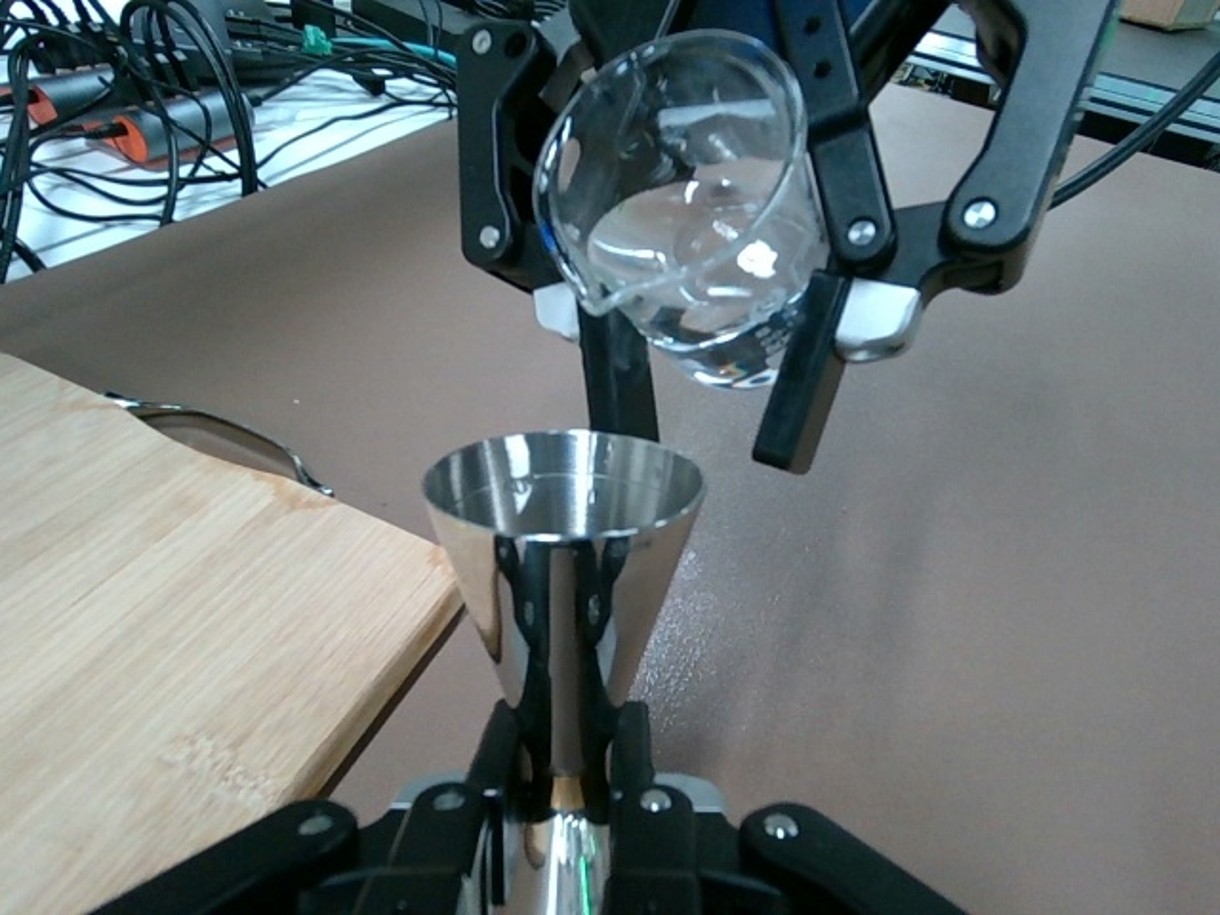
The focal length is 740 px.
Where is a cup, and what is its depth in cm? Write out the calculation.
Location: (675, 199)
Endpoints: (633, 321), (755, 41)
Apparent span = √((755 − 633)² + (321 − 41)²) = 305 px
Real span ≈ 5.7 cm
Depth = focal length × real span ÷ apparent span = 740 × 5.7 ÷ 305 = 13.8 cm
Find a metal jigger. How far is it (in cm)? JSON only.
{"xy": [515, 504], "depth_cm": 14.0}
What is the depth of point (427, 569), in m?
0.248
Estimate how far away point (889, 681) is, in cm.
26.0
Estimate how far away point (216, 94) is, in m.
0.528
